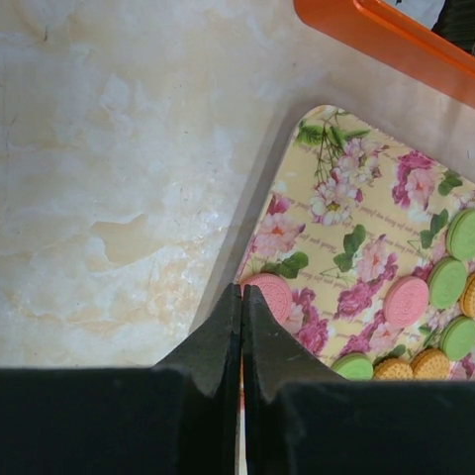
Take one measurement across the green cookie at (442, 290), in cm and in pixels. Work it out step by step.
True size ≈ 4.4 cm
Endpoints: (434, 307), (457, 261)
Apparent size = sqrt((457 - 434)^2 + (307 - 261)^2) = 51 px
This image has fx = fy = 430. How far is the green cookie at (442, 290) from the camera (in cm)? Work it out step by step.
Distance = focal length * true size / apparent size = 430 * 4.4 / 51 = 37.1 cm
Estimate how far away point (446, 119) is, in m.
0.33
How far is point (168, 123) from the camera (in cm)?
23.6
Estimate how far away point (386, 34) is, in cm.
23.1
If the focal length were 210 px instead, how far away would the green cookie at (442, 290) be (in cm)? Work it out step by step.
Distance = focal length * true size / apparent size = 210 * 4.4 / 51 = 18.1 cm
